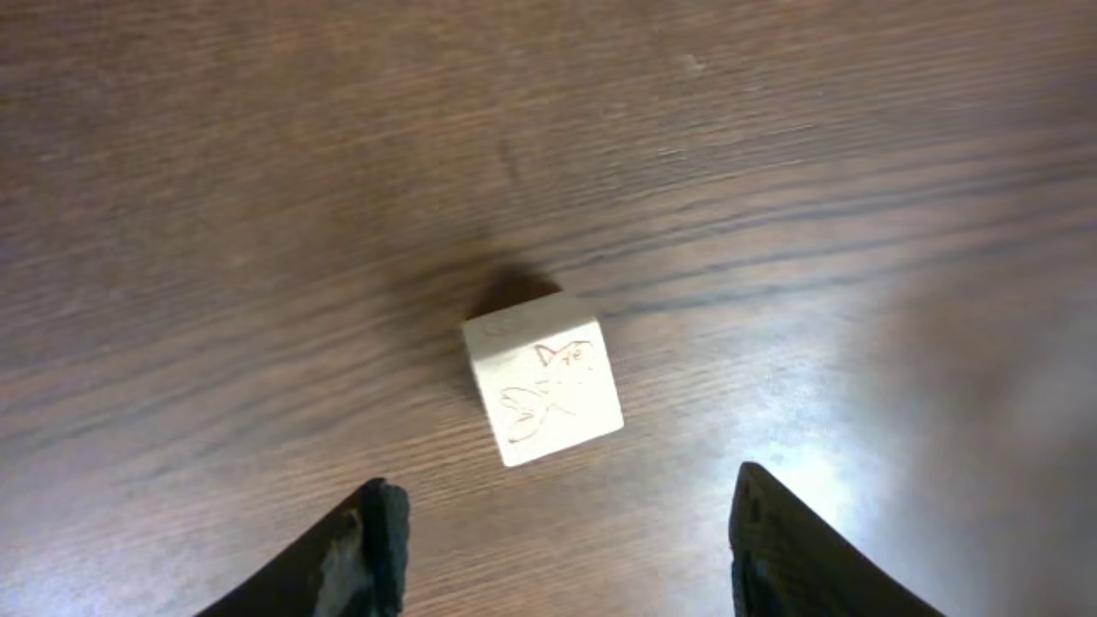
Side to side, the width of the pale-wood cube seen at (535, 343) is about 3 cm.
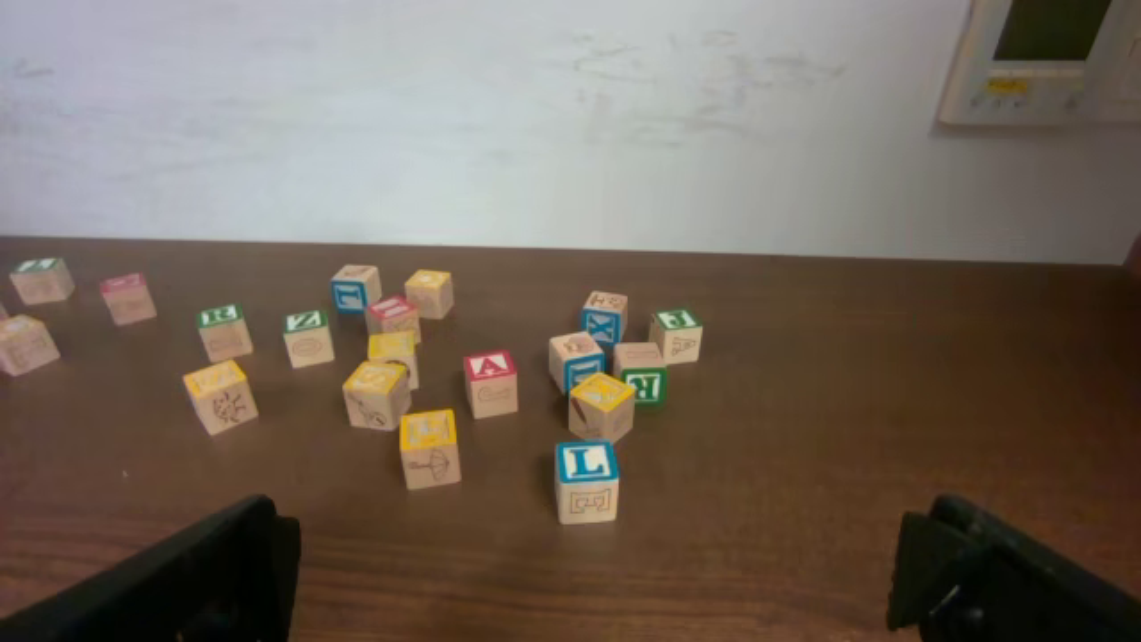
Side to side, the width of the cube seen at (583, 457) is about 3 cm.
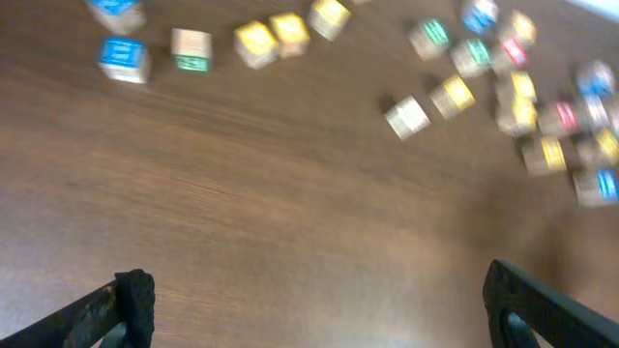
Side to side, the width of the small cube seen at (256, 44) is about 4 cm.
